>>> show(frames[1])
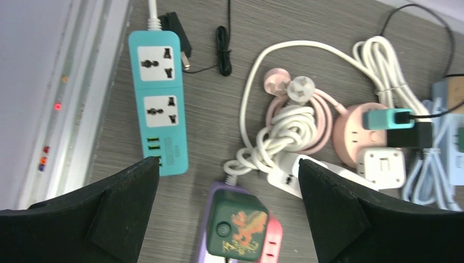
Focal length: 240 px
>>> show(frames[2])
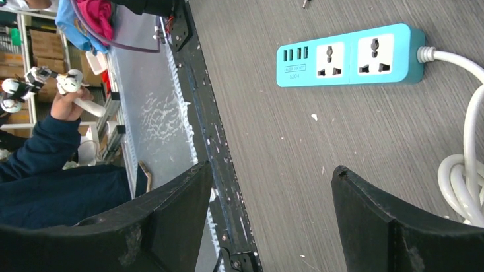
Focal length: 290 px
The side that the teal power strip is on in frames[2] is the right.
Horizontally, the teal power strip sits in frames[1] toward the left.
